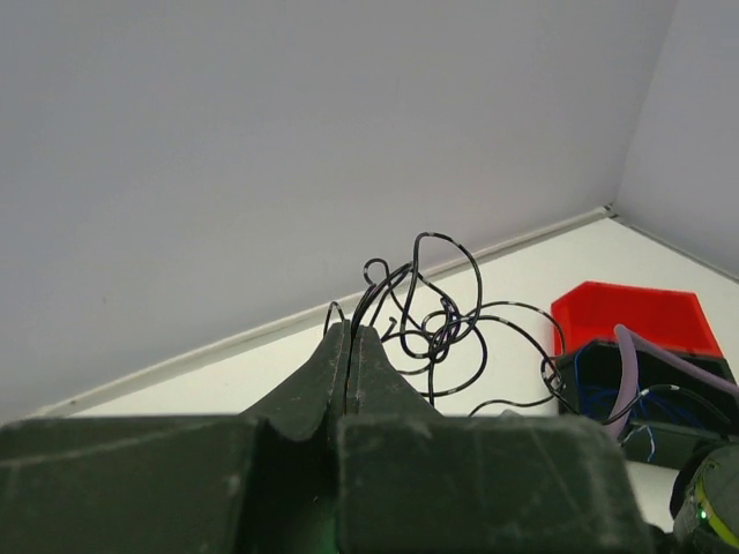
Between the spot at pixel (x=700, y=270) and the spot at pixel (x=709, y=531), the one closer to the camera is the spot at pixel (x=709, y=531).
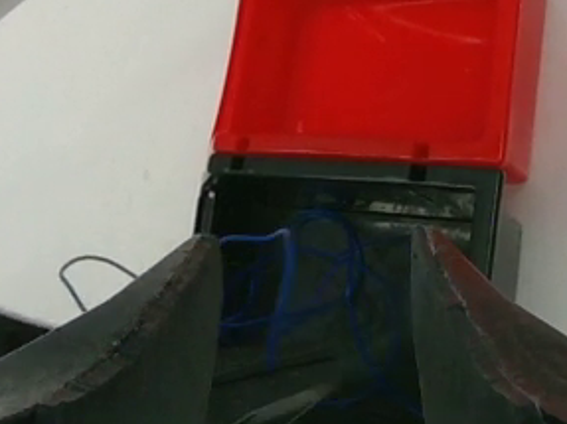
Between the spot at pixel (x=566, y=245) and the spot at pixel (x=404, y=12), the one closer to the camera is the spot at pixel (x=566, y=245).
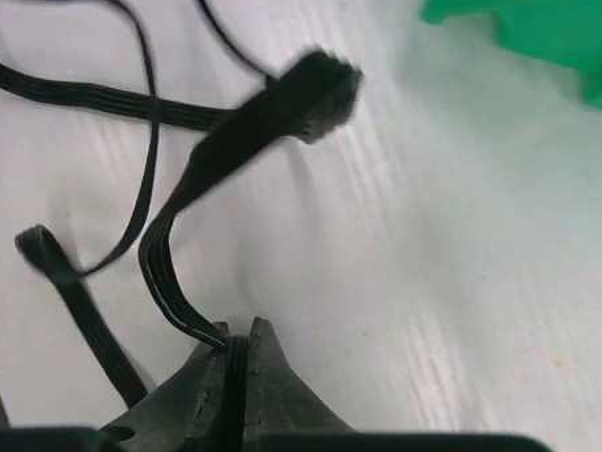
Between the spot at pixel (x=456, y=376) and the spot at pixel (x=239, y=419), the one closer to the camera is the spot at pixel (x=239, y=419).
